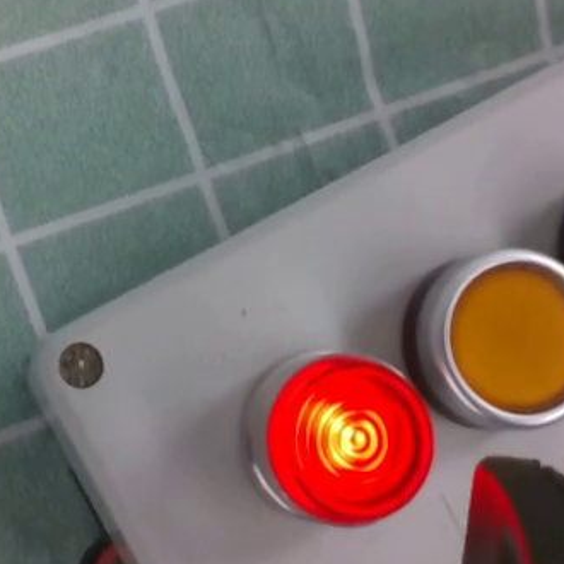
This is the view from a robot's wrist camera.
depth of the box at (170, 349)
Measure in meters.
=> 0.164 m
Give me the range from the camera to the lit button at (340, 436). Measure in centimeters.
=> 15.0 cm
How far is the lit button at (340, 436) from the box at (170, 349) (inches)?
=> 1.2 in
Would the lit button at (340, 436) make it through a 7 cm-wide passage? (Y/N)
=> Y
